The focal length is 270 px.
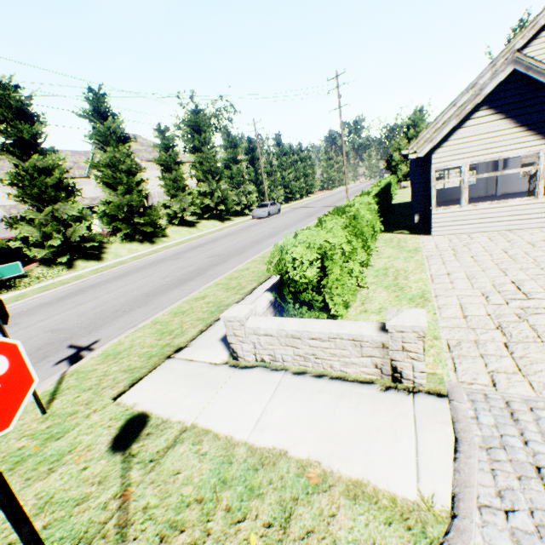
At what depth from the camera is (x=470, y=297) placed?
5.57 metres

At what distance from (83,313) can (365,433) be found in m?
9.29

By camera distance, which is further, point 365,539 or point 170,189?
point 170,189

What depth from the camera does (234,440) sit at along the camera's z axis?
313 centimetres

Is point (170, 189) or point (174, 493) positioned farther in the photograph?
point (170, 189)

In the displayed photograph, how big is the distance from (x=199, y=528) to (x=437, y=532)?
1.90 meters

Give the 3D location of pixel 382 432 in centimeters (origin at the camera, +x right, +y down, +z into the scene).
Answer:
(118, 171, 292)

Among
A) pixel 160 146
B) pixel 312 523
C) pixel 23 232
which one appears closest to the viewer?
pixel 312 523

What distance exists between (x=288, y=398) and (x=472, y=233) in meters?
10.2

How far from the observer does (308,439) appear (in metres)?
2.98

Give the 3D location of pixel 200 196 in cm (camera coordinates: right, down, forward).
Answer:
(-804, -852, 3045)

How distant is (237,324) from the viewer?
4.38 metres

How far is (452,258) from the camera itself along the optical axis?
7957mm

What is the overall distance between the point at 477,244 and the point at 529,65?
5.20 metres

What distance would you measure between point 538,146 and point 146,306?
13464 mm

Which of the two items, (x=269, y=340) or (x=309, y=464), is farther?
(x=269, y=340)

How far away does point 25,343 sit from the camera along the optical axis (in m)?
7.29

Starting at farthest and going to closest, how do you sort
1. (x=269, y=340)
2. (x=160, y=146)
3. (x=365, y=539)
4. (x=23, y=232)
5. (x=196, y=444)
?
1. (x=160, y=146)
2. (x=23, y=232)
3. (x=269, y=340)
4. (x=196, y=444)
5. (x=365, y=539)

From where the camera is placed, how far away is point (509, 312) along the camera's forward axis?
15.9ft

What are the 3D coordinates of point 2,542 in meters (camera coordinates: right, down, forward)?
(-2.48, 2.48, 2.50)

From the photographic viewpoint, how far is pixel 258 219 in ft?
101

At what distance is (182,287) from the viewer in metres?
9.89

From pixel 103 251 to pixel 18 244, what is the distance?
4.27 meters
